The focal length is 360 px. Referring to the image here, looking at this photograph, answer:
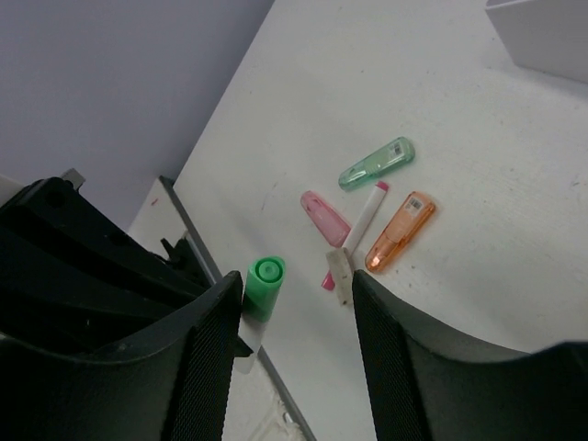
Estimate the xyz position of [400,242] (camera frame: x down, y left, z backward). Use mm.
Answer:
(14, -88, -323)

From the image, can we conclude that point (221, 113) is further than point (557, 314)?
Yes

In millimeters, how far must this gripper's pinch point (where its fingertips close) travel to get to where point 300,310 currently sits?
258

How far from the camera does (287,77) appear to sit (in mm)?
521

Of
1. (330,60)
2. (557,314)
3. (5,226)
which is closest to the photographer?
(5,226)

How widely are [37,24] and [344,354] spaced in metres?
0.601

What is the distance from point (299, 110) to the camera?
0.483 m

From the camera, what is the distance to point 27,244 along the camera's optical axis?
15.1 centimetres

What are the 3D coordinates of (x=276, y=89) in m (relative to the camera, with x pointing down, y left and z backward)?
(-0.202, 0.037, -0.533)

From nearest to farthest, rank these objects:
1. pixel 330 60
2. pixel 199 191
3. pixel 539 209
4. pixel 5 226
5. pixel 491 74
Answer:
pixel 5 226 < pixel 539 209 < pixel 491 74 < pixel 330 60 < pixel 199 191

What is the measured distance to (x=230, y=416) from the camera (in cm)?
42.3

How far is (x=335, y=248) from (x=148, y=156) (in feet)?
1.544

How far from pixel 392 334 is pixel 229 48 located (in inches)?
26.99

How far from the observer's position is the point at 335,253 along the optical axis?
1.162 feet

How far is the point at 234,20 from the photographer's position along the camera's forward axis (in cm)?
63.3

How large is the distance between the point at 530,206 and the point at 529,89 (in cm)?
9.8

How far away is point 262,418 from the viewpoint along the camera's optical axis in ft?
1.277

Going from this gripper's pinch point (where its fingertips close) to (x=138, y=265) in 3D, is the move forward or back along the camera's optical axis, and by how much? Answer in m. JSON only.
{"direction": "forward", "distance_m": 0.021}

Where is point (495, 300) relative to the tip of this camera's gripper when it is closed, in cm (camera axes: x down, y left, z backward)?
(3.8, -14.7, -11.9)

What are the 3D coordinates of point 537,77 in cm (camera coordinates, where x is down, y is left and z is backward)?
(-11.9, -18.9, -28.7)

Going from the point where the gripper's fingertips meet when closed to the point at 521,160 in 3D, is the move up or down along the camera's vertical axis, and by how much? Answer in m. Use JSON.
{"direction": "up", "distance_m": 0.069}

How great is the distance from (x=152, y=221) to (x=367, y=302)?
25.49 inches

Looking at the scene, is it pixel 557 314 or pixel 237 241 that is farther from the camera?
pixel 237 241

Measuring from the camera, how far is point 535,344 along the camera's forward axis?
24.5cm

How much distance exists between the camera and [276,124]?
51.2cm

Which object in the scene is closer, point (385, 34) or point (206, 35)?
point (385, 34)

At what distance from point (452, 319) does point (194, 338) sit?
0.255 metres
